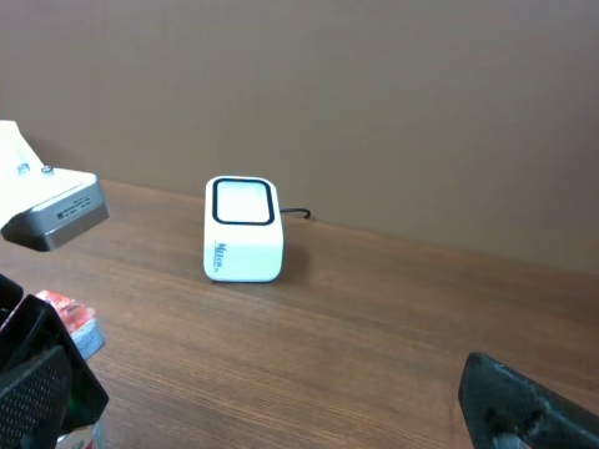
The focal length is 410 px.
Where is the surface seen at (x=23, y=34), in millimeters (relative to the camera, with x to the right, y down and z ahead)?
(-456, -315, 624)

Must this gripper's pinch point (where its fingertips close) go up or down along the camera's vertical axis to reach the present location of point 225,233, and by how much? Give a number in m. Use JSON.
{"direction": "up", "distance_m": 0.024}

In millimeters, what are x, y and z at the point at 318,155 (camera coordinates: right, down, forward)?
(27, -103, 609)

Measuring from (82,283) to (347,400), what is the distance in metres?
0.300

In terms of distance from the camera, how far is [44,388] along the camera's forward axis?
8.0 centimetres

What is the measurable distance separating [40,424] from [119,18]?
2.143ft

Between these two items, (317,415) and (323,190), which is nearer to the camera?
(317,415)

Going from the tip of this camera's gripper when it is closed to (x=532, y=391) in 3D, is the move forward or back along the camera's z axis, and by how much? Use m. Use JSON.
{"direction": "back", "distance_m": 0.019}

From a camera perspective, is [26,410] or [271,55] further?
[271,55]

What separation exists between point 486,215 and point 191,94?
1.537 feet

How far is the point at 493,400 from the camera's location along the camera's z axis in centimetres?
8.5

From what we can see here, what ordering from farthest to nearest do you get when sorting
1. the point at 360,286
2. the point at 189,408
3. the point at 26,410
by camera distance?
the point at 360,286
the point at 189,408
the point at 26,410

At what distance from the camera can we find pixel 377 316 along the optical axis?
1.456ft

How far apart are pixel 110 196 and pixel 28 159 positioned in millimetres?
473

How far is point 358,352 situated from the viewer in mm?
388

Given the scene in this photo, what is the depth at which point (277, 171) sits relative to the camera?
63.4cm

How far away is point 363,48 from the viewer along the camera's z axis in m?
0.536

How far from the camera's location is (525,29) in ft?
1.617

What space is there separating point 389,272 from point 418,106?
0.735ft

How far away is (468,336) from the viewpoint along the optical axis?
435 millimetres

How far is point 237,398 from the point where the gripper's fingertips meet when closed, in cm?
25.0

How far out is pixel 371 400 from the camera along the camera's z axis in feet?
1.105

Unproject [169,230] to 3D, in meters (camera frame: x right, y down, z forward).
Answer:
(-0.185, 0.008, 0.560)

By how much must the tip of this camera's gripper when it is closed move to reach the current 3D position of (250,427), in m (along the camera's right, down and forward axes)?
(-0.028, 0.115, 0.202)

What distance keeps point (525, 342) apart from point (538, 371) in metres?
0.044

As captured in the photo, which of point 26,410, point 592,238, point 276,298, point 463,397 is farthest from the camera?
point 592,238

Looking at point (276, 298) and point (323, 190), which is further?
point (323, 190)
